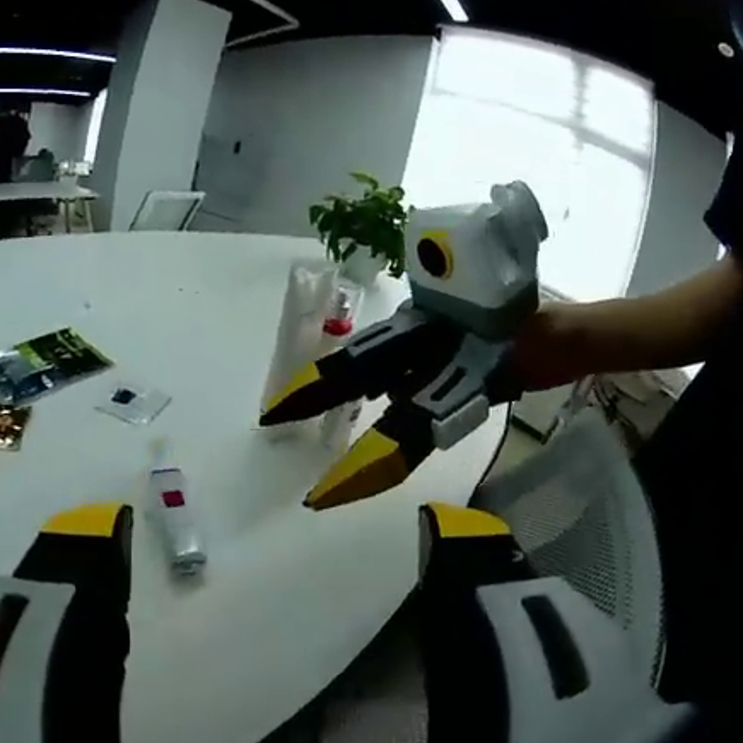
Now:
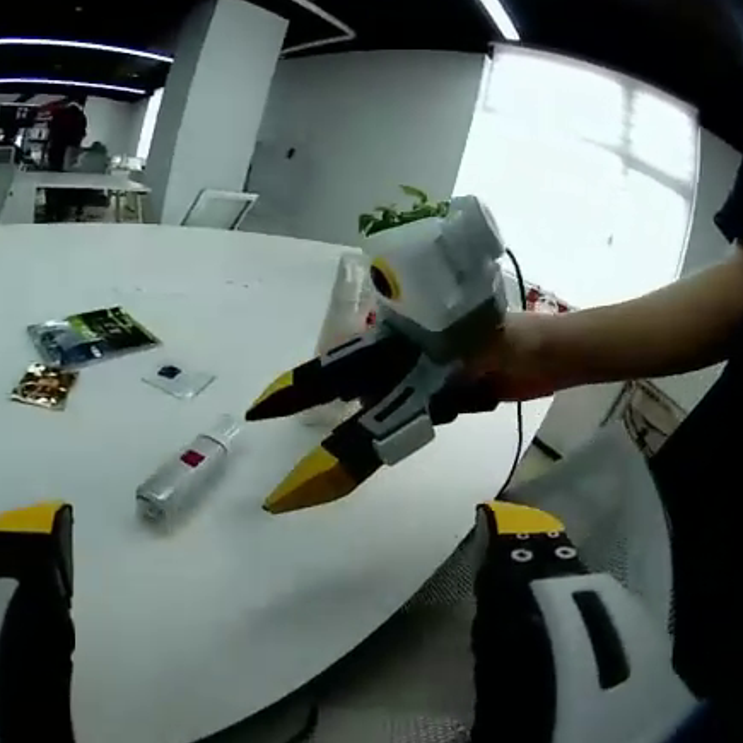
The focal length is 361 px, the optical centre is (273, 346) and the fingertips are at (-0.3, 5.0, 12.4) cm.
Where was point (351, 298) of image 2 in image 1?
[302, 309]
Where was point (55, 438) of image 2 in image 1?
[13, 481]
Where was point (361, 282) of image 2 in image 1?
[314, 291]
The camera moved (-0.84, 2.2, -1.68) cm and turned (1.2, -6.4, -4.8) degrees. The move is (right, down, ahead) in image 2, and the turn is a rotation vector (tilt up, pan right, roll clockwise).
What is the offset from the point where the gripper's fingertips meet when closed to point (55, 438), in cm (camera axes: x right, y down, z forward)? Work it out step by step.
Match in image 1: (13, 481)
Lens distortion: too large to triangulate
Depth ≈ 27.2 cm
Right of the camera ≈ -19.4 cm
Down from the camera ≈ 8.2 cm
Offset = (right, down, depth) − fingertips = (-19.4, 8.2, 27.2) − (-0.3, 5.0, 12.4) = (-19.1, 3.2, 14.8) cm
Would the fingertips close on that exact spot? no
